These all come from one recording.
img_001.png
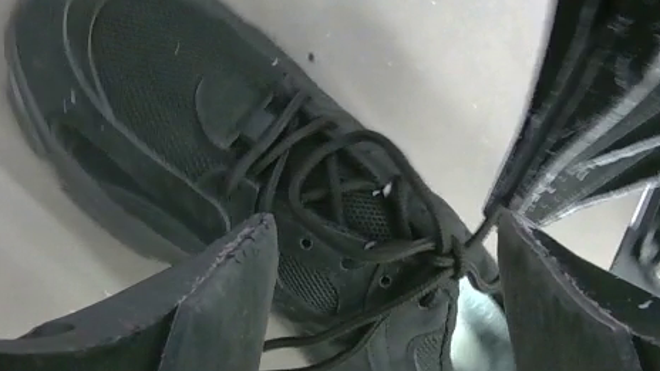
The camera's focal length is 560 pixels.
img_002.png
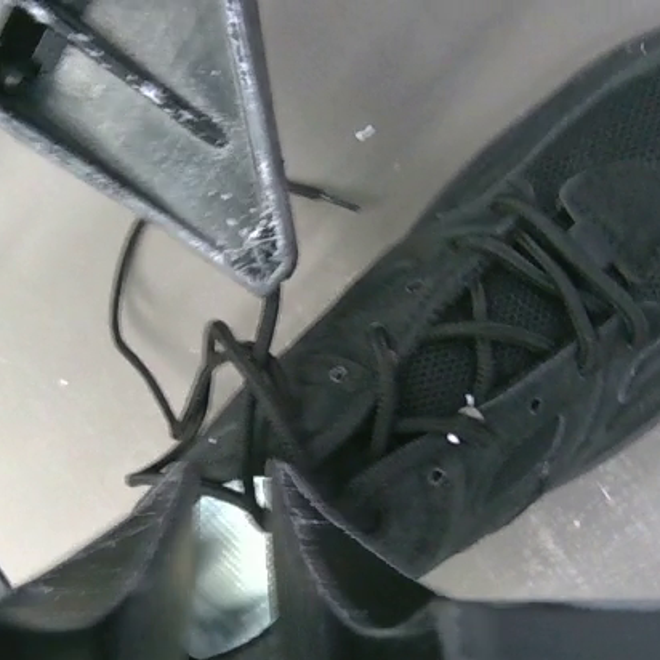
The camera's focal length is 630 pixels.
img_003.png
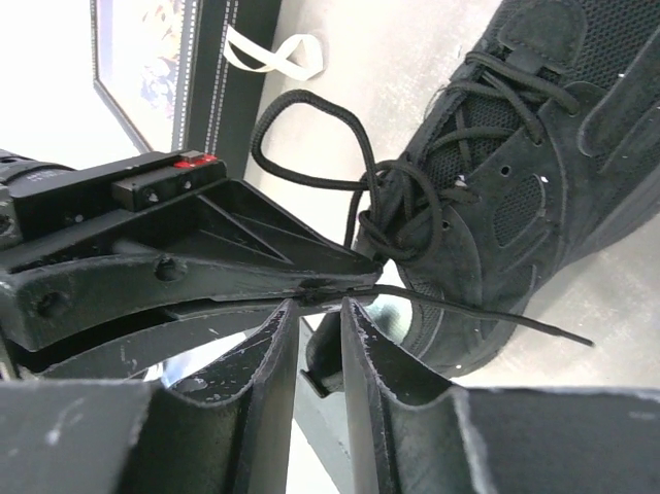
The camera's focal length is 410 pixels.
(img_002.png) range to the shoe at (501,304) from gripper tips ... 79 mm.
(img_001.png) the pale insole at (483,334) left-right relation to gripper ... Right.
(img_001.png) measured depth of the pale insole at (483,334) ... 280 mm.
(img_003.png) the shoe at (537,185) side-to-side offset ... 85 mm right.
